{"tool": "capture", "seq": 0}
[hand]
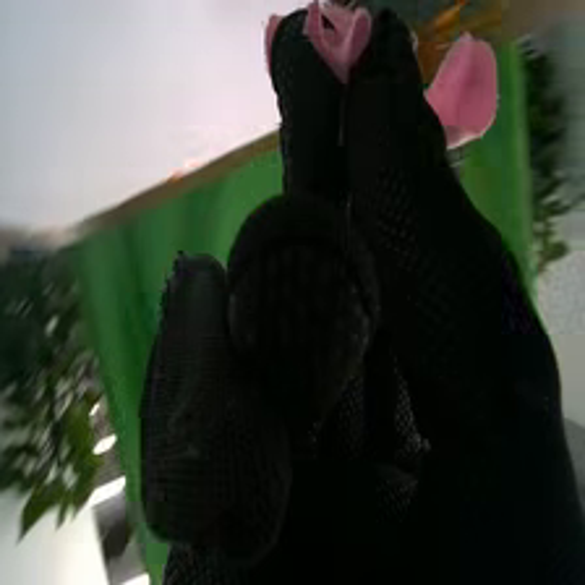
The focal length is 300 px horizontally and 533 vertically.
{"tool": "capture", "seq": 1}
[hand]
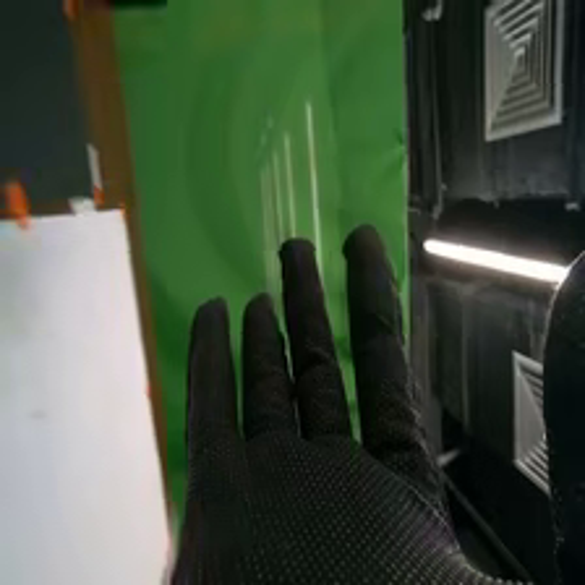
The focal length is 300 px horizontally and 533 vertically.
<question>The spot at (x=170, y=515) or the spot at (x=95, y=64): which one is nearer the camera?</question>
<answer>the spot at (x=95, y=64)</answer>
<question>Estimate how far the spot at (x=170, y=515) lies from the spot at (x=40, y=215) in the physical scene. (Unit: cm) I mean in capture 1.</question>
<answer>30.6 cm</answer>
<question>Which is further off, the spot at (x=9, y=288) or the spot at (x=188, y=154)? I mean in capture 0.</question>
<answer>the spot at (x=9, y=288)</answer>
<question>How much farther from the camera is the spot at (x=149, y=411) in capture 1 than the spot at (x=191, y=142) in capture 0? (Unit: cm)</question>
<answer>14.5 cm</answer>
